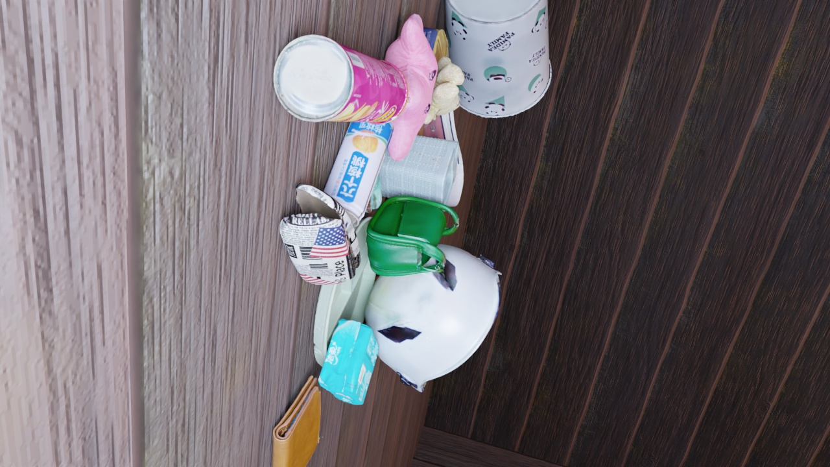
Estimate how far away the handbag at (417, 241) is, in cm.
84.7
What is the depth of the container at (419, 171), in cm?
93.4
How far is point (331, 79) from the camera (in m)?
0.544
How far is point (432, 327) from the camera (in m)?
0.833
